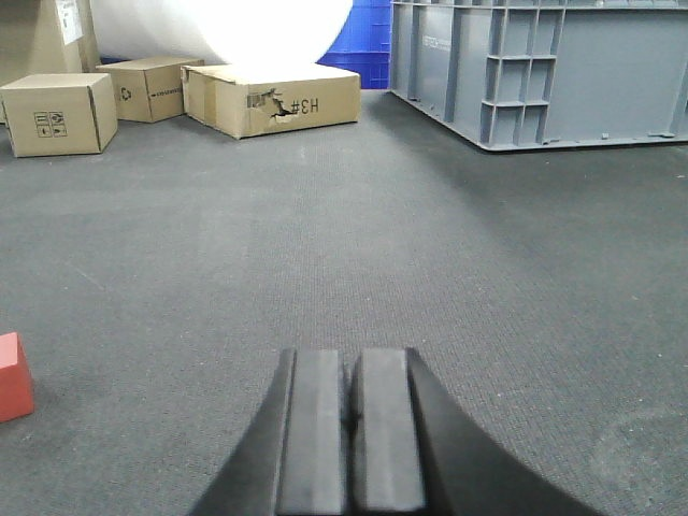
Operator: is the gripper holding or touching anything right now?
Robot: No, there's nothing between the fingers.
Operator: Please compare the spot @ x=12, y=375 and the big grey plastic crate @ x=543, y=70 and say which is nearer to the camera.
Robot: spot @ x=12, y=375
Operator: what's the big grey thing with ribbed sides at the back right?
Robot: a grey plastic crate
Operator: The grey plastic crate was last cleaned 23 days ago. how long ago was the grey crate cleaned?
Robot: 23 days ago
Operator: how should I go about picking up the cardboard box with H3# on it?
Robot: Grip it squarely on two opposite sides with light force so the cardboard doesn't crush.
